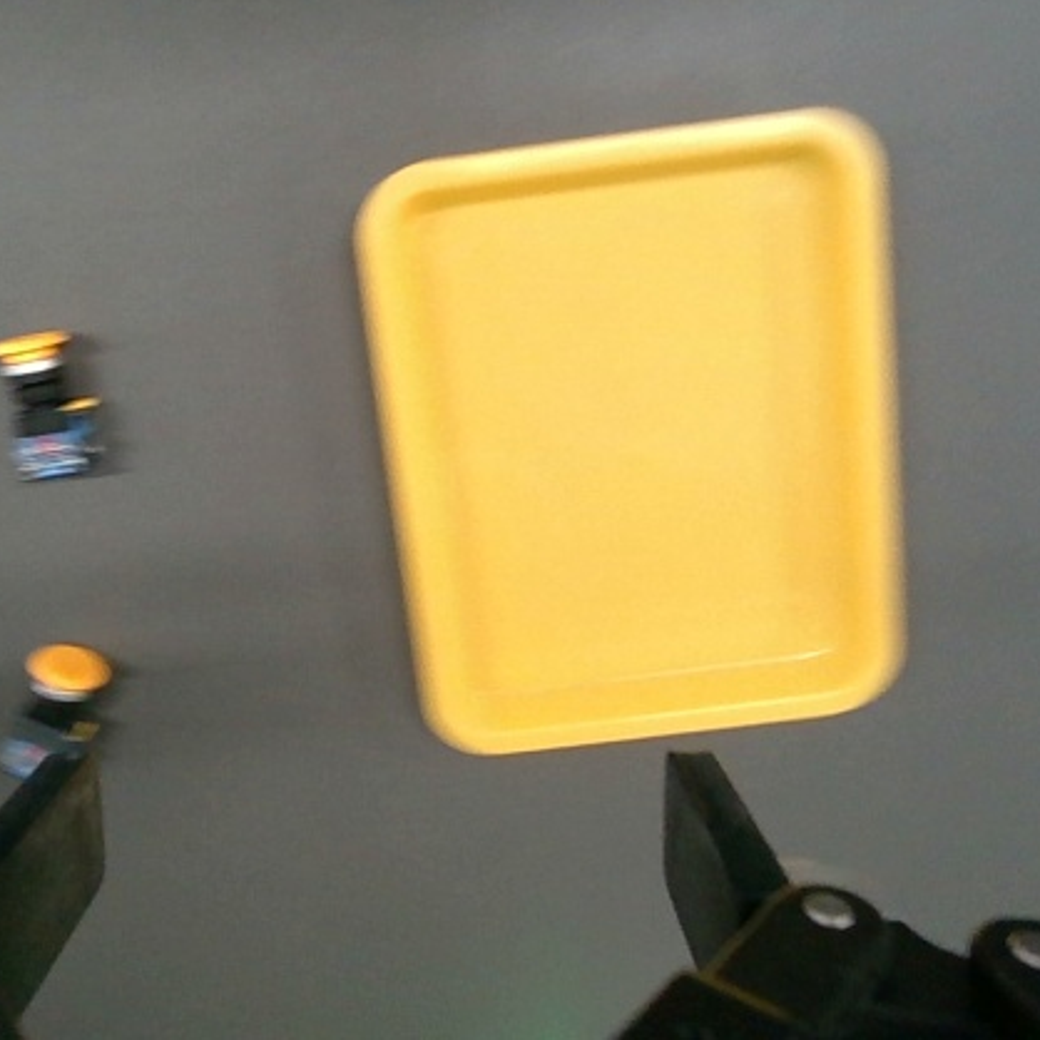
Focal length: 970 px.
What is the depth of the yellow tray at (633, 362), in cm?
54.3
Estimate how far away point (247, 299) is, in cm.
53.5
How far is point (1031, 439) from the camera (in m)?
0.541
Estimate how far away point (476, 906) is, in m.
0.614
